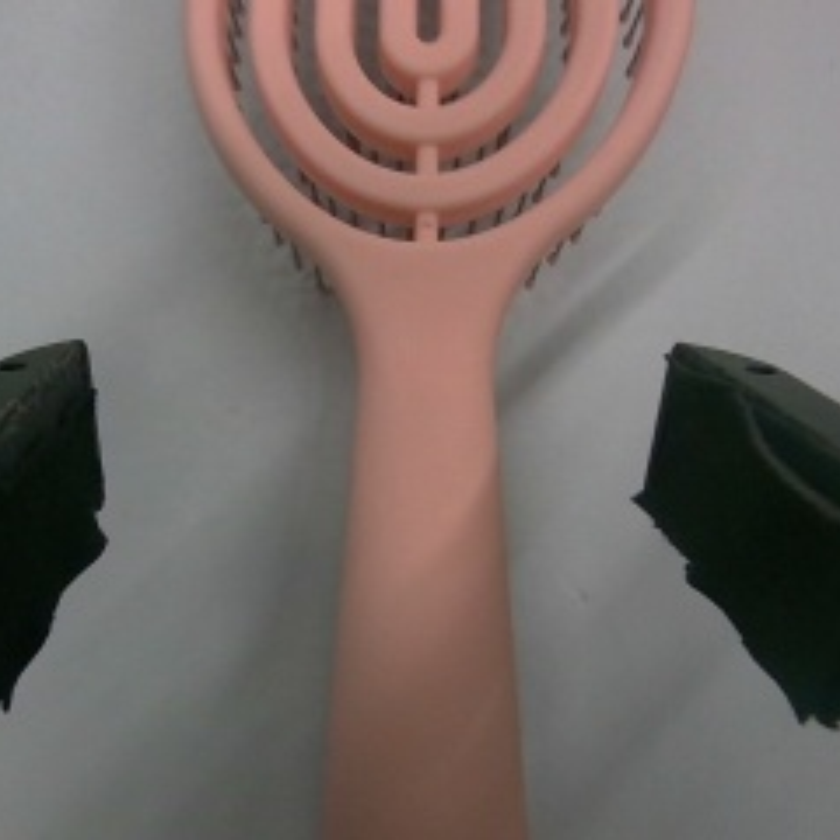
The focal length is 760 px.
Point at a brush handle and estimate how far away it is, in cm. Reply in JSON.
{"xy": [425, 733], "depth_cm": 8.6}
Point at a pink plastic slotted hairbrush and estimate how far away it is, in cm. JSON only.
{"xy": [411, 180], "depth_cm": 11.0}
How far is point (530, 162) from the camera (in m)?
0.10
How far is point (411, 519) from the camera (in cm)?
9.2
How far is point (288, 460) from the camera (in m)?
0.13
